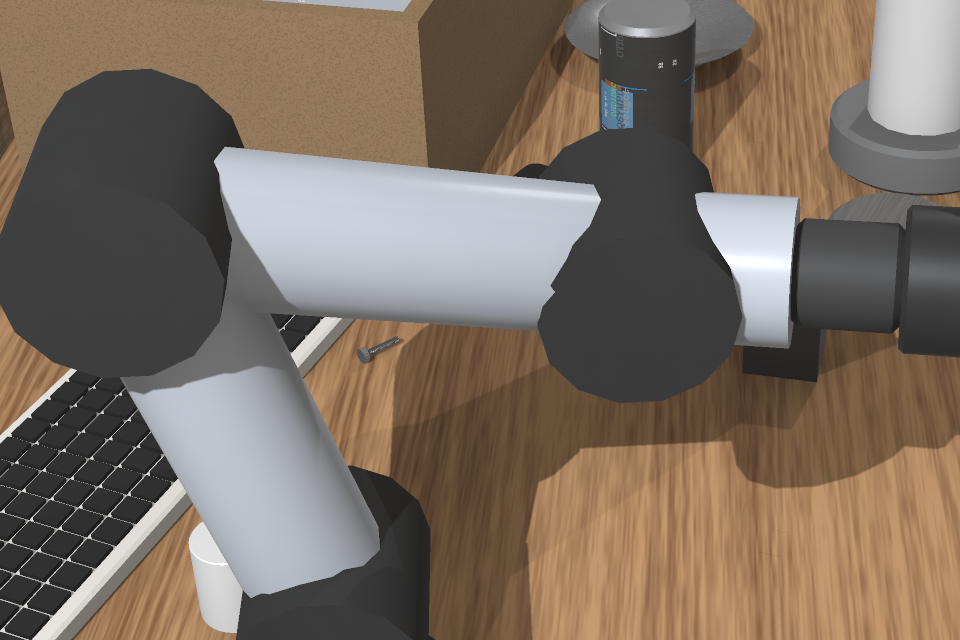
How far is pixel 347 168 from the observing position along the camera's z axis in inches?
28.62

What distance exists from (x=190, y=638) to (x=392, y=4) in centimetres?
58.8

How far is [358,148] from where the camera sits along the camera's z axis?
1.198 m

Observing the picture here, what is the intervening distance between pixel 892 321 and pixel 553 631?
10.55 inches

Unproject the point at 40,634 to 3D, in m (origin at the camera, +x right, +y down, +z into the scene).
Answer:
(-0.222, 0.159, 0.928)

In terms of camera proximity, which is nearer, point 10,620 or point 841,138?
point 10,620

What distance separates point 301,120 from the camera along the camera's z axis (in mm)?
1198

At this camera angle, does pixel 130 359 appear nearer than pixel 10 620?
Yes

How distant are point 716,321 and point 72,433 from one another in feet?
1.478

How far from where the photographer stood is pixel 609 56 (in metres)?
1.242

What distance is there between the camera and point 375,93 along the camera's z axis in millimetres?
1171

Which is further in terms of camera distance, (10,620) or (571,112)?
(571,112)

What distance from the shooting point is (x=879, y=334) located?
1.131 metres

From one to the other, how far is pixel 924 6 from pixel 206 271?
0.693 m

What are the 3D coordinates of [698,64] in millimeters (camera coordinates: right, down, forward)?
(169, -198, 1425)

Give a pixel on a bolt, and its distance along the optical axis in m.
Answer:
[366, 353], 1.126 m

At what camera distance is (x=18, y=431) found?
1.062 meters

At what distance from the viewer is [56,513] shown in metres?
1.000
